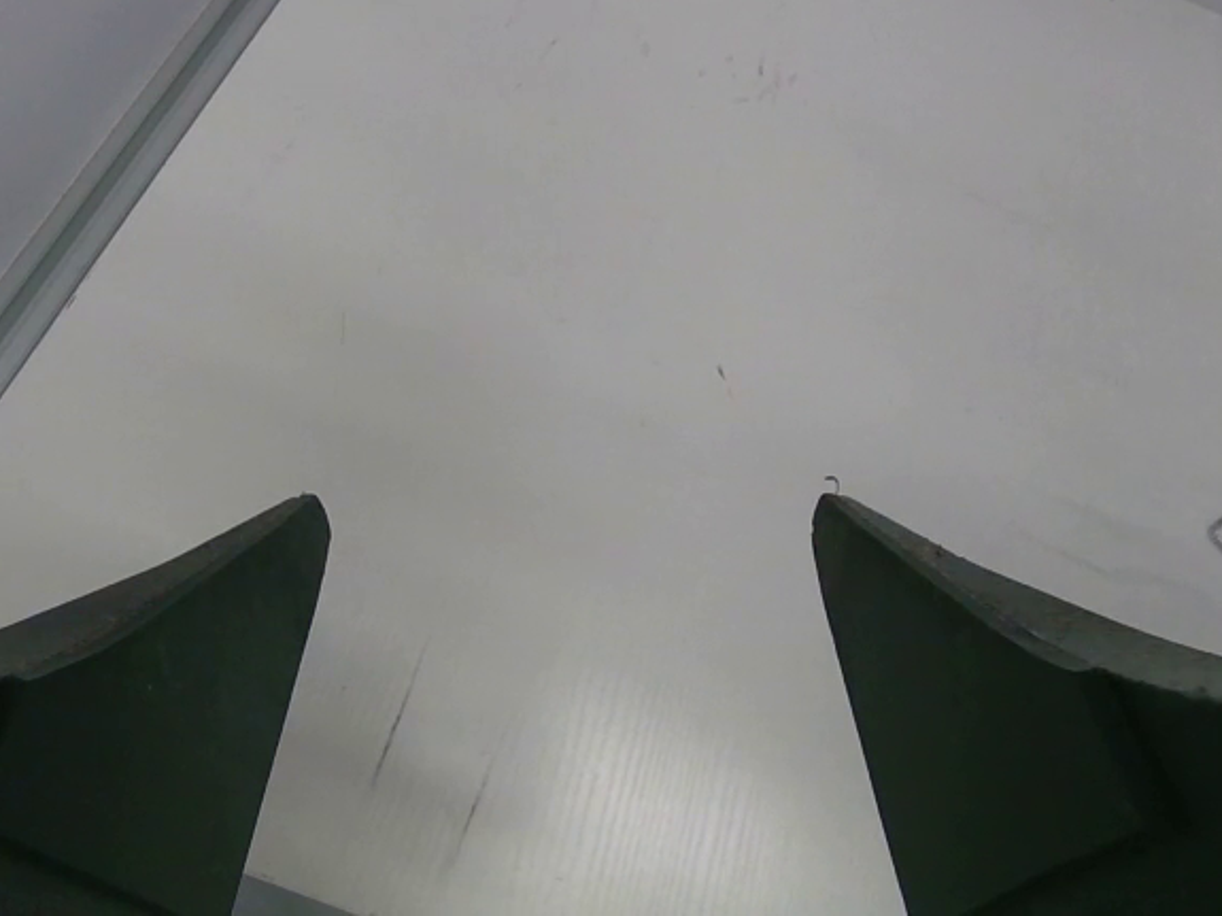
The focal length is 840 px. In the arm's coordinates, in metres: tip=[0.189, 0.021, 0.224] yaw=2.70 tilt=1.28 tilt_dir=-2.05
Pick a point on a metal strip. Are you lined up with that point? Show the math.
Metal strip: pixel (15, 315)
Where the gripper would land if it went straight down: (476, 668)
Error right in the picture: about -0.227 m
Error up in the picture: about 0.164 m
Picture right, in the arm's axes = (cos(yaw), sin(yaw)) = (cos(2.70), sin(2.70)) = (-0.904, 0.427)
Picture up, in the arm's axes = (-sin(yaw), cos(yaw)) = (-0.427, -0.904)
Move = error right * picture right + error up * picture up = -0.227 * (-0.904, 0.427) + 0.164 * (-0.427, -0.904) = (0.135, -0.245) m
Goal = tip + move = (0.189, 0.021) + (0.135, -0.245) = (0.324, -0.224) m
Distance to move = sqrt(0.135^2 + (-0.245)^2) = 0.280 m
Lined up (within 0.02 m)? 0.280 >= 0.02, so no
